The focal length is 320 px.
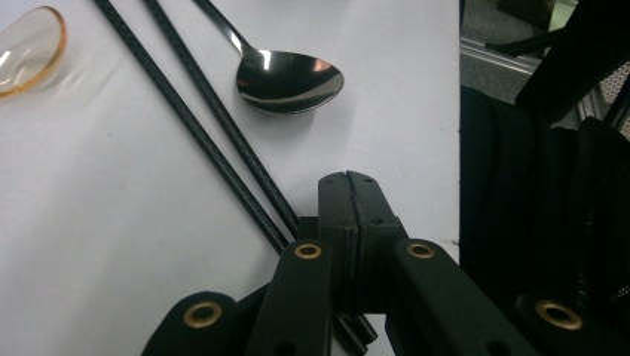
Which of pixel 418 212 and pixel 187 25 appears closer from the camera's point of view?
pixel 418 212

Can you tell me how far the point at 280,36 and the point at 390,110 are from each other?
0.061 meters

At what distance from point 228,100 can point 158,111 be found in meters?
0.026

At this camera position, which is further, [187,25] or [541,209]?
[541,209]

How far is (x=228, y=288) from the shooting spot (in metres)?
0.098

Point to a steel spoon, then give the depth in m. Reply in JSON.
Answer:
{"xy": [290, 79], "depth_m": 0.121}

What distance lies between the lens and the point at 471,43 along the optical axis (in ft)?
3.289

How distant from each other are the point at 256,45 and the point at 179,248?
9.4 cm

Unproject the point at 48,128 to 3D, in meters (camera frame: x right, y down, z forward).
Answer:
(-0.093, -0.017, 0.111)

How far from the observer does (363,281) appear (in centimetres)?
7.3

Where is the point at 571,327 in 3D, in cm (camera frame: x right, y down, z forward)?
(4.0, 2.3, 5.0)

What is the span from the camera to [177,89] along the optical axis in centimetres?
12.7

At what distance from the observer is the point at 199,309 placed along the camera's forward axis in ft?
0.180

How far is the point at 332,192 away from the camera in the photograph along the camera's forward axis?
0.091 metres

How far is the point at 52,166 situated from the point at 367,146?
111mm

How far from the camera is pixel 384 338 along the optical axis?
86 millimetres

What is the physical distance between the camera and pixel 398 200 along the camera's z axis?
121mm

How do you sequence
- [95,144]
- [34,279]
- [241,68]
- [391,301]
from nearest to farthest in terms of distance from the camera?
1. [391,301]
2. [34,279]
3. [95,144]
4. [241,68]
